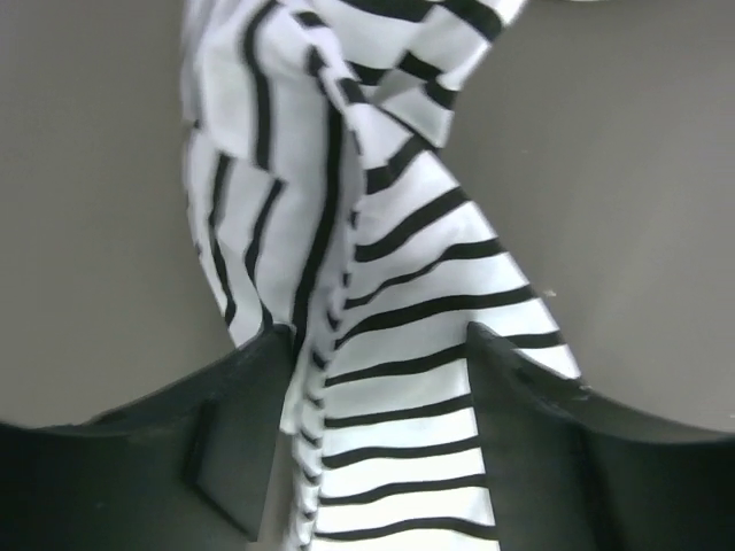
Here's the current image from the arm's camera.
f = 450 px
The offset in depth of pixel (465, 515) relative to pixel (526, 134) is -3.8 cm.
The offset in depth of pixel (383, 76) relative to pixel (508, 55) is -5.5 cm.
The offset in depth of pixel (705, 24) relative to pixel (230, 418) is 11.7 cm.
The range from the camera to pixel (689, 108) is 21.2 cm.
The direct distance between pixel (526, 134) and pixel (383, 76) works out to 8.9 cm.
